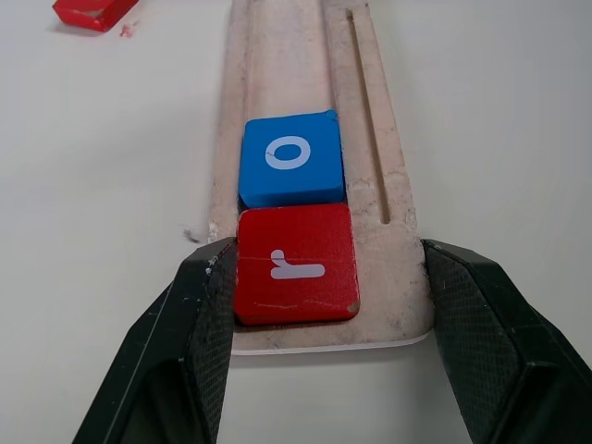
(1) Work out how far pixel column 274, row 101 is from the camera's viewpoint. Report lengths in inches.
Solution: Approx. 5.1 inches
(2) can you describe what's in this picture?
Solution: a black two-fingered gripper is around the end of a pale wooden holder with a red block and a blue block in it, and another red piece sits off to the side on a white surface.
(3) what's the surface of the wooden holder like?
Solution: it's pale and worn, with dark scuffs and smudges on it.
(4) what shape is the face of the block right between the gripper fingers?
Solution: roughly square with rounded corners
